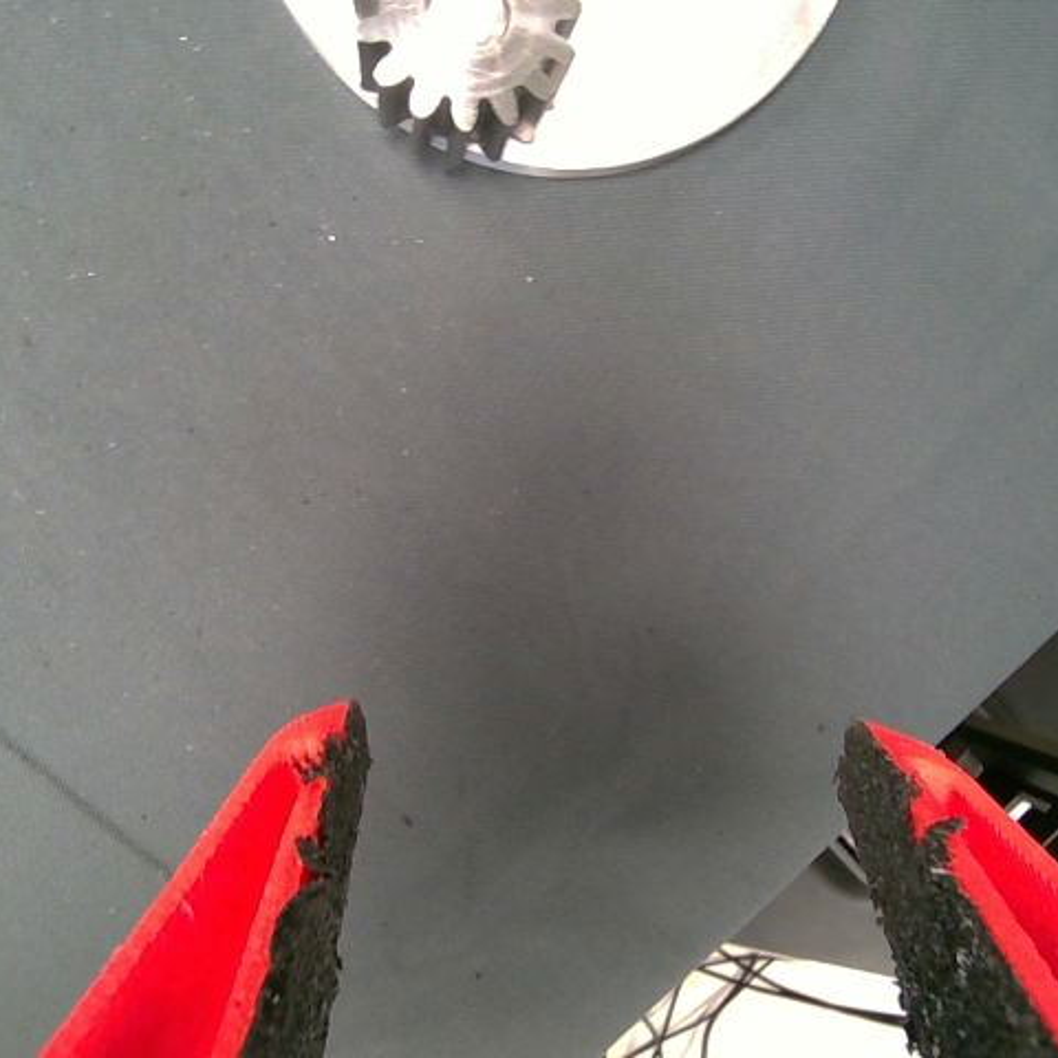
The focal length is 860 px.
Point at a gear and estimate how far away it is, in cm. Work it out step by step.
Position in the image: (470, 67)
Edge pixels: (366, 77), (563, 77)
Apparent span = 563 - 366 = 197 px
True span ≈ 3.8 cm
Distance from the camera = focal length × true span / apparent span = 860 × 3.8 / 197 = 16.6 cm
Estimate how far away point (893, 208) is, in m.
0.203
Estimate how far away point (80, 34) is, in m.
0.172
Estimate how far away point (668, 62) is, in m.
0.187
